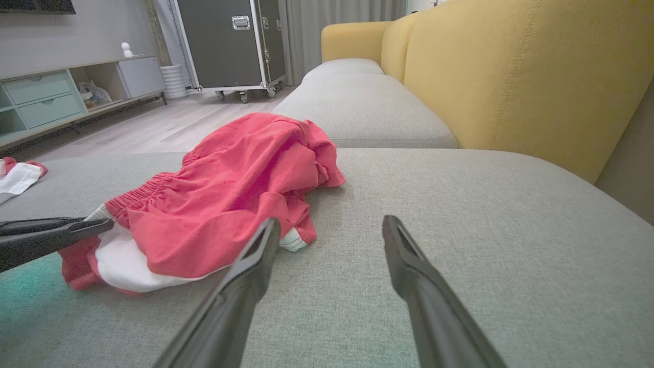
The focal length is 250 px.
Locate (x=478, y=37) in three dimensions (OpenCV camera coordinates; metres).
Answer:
(0.361, -0.400, 0.586)

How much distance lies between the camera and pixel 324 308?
0.18m

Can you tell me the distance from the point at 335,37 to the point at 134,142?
6.573 feet

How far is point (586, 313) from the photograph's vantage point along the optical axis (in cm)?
17.4

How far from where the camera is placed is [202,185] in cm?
26.3

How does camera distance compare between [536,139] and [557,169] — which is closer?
[557,169]

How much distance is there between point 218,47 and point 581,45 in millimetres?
2649

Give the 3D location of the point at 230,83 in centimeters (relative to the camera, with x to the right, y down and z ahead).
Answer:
(-96.1, -119.8, 247.1)

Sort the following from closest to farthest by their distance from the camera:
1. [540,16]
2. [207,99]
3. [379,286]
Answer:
[379,286]
[540,16]
[207,99]

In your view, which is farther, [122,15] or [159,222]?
[122,15]

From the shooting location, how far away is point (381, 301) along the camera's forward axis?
0.616 feet

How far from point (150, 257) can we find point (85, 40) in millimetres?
3144

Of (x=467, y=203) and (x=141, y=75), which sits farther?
(x=141, y=75)

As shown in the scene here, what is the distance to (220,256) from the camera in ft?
0.62

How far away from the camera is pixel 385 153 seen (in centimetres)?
43.2

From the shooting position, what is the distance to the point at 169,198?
250 millimetres

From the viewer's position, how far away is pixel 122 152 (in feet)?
5.14

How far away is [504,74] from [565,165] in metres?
0.26

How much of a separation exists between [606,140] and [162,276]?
82.8 cm

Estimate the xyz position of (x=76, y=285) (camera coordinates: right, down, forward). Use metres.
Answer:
(-0.207, 0.067, 0.199)

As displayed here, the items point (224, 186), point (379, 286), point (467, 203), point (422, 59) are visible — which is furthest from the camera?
point (422, 59)

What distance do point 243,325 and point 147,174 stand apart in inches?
15.40

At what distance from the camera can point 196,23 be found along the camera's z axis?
2.20 meters
